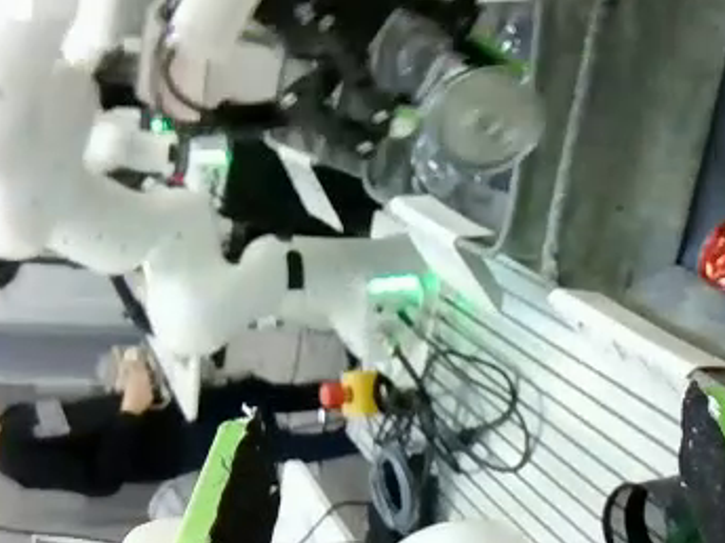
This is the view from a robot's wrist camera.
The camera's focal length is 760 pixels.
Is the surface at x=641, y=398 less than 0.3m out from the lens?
Nope

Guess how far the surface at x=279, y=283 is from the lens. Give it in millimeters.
1068mm

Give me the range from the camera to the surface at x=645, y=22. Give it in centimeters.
47.5cm

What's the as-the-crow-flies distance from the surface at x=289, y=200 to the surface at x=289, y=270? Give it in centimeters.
114.1cm

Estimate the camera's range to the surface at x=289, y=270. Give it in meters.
1.078m

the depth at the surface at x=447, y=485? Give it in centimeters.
105.1cm

